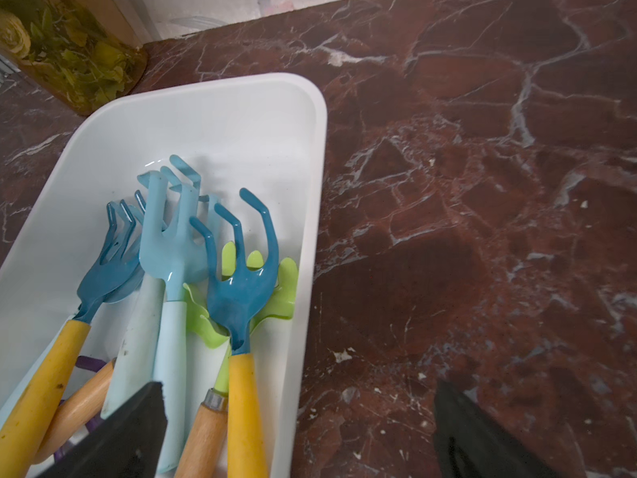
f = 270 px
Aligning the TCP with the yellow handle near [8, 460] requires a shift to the left.
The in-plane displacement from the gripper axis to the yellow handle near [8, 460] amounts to 0.18 meters left and 0.10 meters down.
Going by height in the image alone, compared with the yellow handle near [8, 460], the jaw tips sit higher.
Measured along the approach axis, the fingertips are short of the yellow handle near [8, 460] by 0.03 meters.
